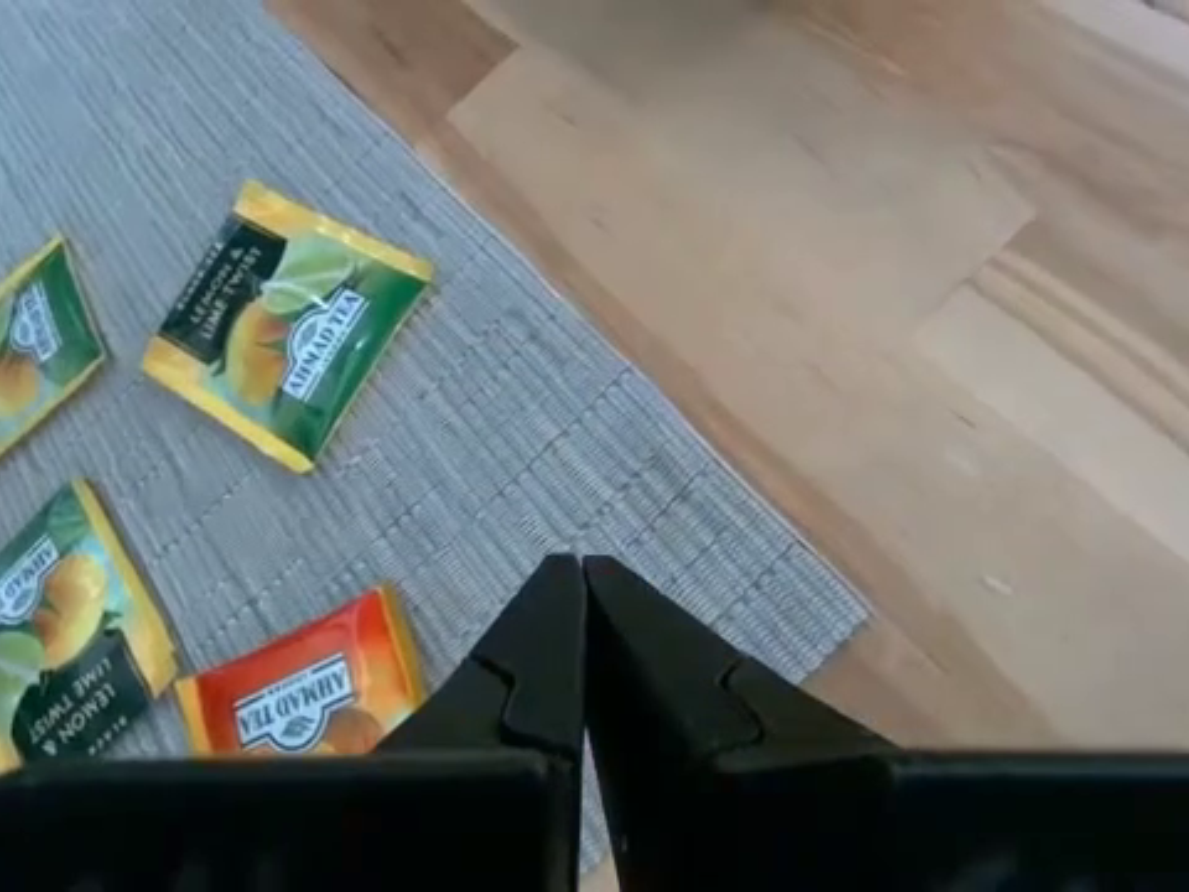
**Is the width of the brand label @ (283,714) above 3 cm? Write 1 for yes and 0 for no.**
0

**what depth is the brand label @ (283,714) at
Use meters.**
0.184 m

